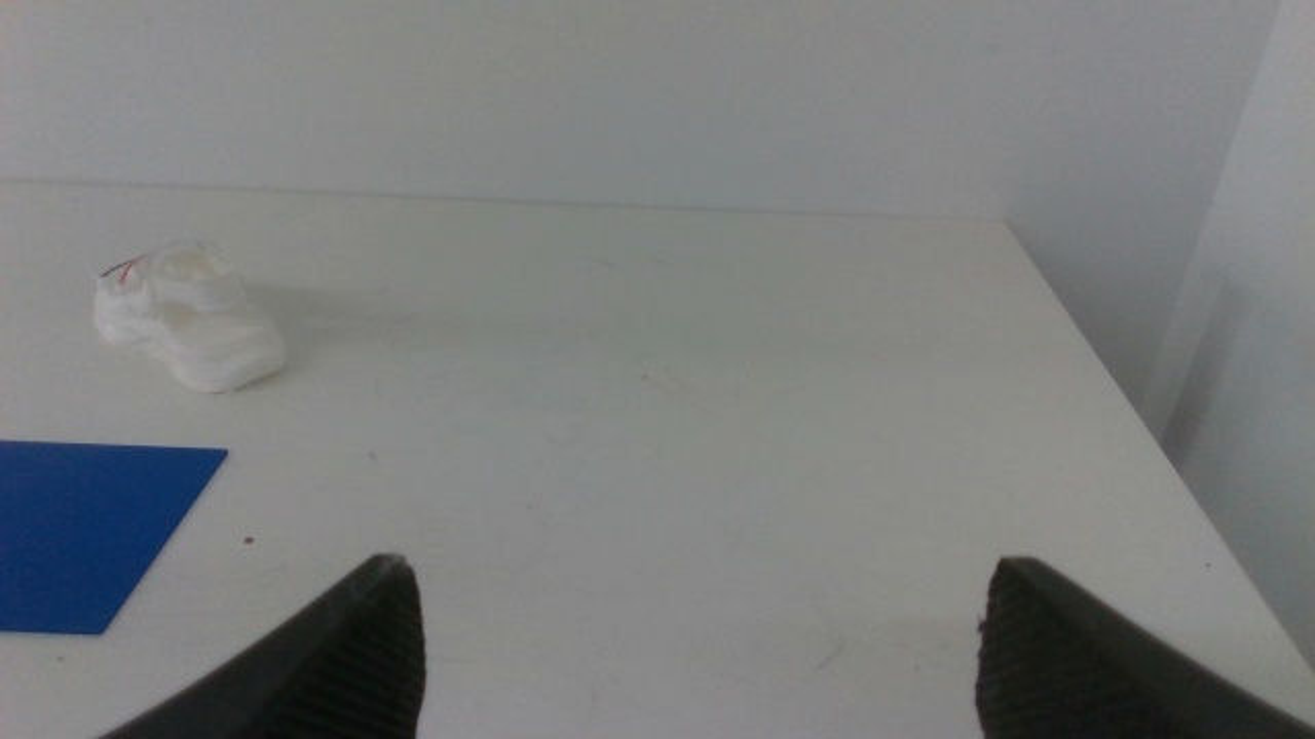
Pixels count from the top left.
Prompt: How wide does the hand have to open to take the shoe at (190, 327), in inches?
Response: Around 2.1 in

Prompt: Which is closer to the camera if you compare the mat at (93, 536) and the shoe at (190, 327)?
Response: The mat

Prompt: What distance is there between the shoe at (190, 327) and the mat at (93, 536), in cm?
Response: Around 12.6 cm

